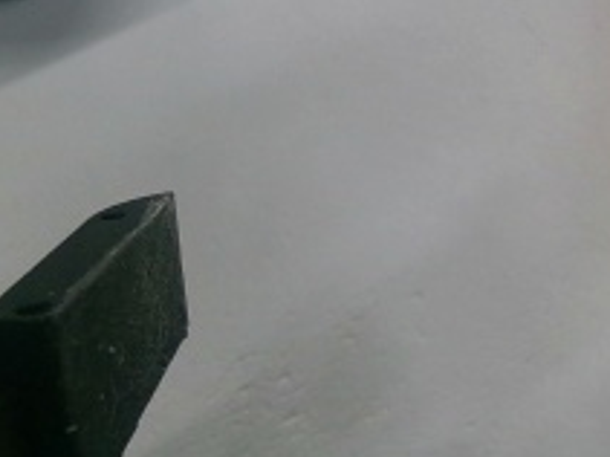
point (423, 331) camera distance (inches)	5.8
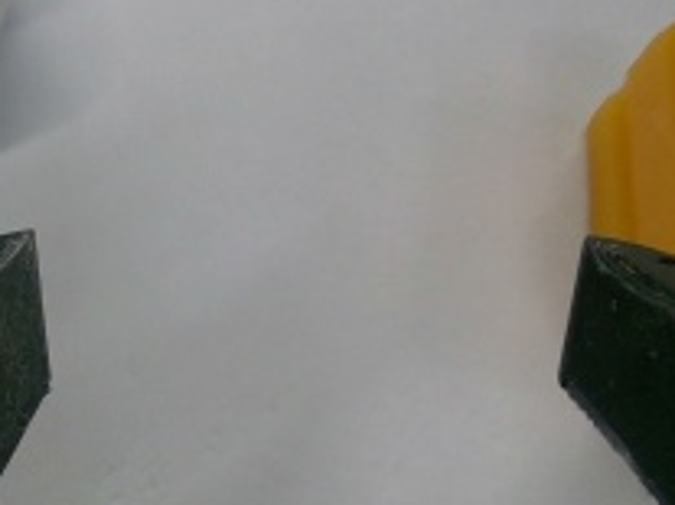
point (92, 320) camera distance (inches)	7.5
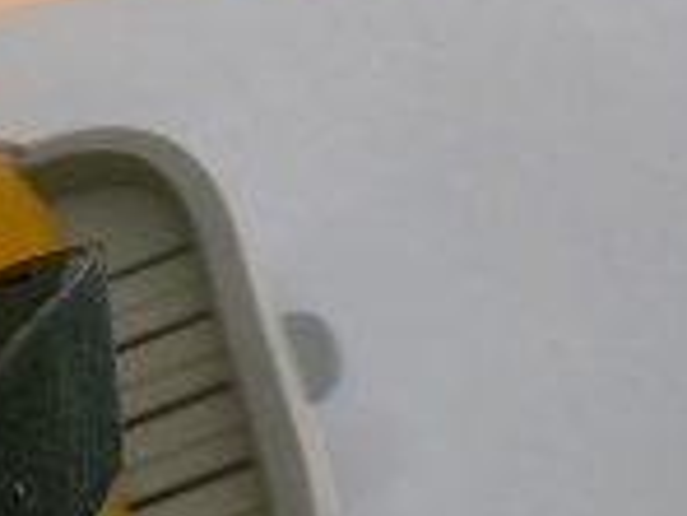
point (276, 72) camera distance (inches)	12.0
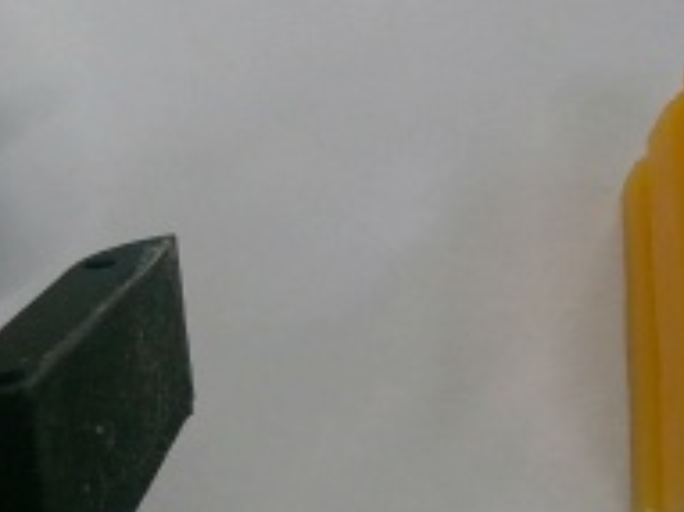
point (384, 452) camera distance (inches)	8.0
